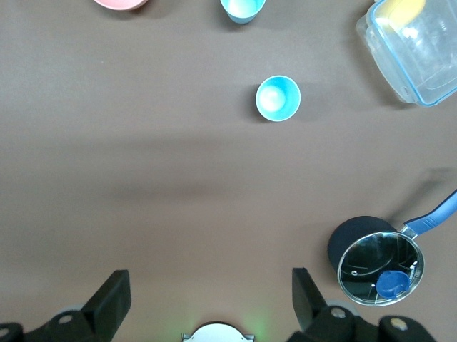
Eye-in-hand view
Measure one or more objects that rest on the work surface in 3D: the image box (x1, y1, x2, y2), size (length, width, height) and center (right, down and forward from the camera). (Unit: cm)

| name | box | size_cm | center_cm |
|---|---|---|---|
| light blue cup | [256, 76, 301, 122] | [8.1, 7.5, 4.7] | [9.2, -13.8, 52.6] |

